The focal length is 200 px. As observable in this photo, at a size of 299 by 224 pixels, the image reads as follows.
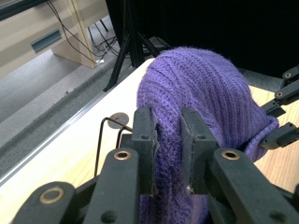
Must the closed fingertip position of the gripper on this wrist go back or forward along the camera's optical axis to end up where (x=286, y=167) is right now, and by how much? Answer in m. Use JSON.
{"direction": "forward", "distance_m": 0.234}

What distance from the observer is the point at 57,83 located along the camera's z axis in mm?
1533

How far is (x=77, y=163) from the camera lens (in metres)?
0.389

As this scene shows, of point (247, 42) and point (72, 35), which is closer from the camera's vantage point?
point (247, 42)

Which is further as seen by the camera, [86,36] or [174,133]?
[86,36]

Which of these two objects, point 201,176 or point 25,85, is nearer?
point 201,176

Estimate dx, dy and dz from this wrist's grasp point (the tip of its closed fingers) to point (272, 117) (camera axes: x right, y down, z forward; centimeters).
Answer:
(12.1, 0.0, 10.1)

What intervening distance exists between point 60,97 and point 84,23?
0.571 meters

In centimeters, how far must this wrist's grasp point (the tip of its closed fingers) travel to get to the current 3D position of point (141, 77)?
45.4

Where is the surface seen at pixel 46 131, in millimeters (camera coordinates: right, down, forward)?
(-636, 118, 1221)

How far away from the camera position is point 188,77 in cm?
11.9

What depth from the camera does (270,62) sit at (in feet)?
3.979

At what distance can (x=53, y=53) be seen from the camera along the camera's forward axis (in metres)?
1.853

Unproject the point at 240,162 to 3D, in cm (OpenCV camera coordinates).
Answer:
(2.9, 1.6, 6.5)

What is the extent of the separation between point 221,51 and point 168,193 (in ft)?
4.650

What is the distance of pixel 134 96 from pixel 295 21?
0.982 m

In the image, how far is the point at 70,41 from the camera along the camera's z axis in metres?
1.511

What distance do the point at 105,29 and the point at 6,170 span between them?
1576mm

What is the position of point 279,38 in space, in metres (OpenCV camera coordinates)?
(0.690, -0.392, 1.093)

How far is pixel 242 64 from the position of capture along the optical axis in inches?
52.35

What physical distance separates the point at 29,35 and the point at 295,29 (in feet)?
4.714

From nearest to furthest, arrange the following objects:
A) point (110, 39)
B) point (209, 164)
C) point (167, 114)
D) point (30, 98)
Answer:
point (209, 164) < point (167, 114) < point (30, 98) < point (110, 39)

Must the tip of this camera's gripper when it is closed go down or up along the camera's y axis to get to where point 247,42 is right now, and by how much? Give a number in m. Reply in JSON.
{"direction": "up", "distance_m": 0.420}

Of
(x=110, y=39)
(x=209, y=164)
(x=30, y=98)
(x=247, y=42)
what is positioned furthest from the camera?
(x=110, y=39)

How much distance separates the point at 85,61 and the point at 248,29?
1.179 meters

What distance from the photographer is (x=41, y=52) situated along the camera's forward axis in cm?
125.6

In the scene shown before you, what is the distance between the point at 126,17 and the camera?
4.140ft
